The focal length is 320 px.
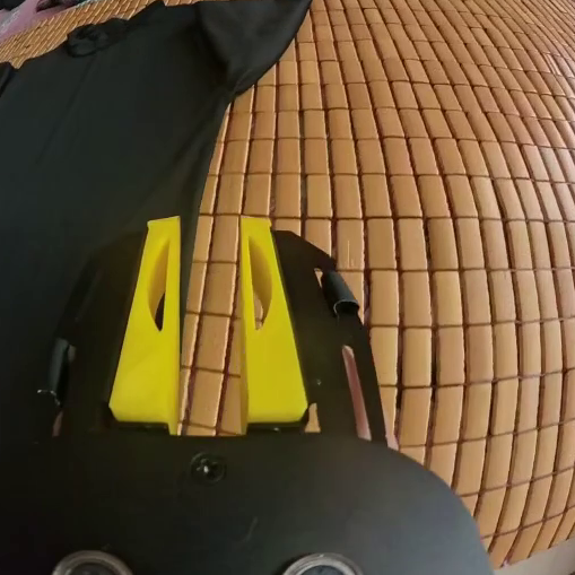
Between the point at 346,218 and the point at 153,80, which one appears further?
the point at 153,80

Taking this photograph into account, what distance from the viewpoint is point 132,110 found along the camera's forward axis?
282 mm

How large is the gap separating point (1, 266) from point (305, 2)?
0.48 m

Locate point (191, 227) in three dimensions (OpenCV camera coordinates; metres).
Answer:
(-0.076, -0.046, 0.238)

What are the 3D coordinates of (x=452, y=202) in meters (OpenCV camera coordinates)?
(0.134, -0.059, 0.233)

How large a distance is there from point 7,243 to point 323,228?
1.057 ft

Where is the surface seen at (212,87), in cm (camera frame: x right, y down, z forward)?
(-7.1, -20.6, 27.7)

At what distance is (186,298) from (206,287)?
0.055 feet

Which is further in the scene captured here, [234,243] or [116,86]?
[116,86]

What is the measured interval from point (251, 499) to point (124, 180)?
0.943 feet

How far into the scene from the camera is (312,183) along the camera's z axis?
244mm

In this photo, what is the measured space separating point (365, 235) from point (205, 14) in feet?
1.10

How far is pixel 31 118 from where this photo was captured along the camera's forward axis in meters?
0.30

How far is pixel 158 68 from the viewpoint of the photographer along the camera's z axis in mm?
298

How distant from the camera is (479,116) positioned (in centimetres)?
25.3

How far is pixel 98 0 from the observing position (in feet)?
1.31

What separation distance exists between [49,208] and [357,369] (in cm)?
32.7

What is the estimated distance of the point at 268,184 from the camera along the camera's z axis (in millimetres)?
246

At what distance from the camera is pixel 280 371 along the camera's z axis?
2.84 inches

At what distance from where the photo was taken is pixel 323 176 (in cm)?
24.6
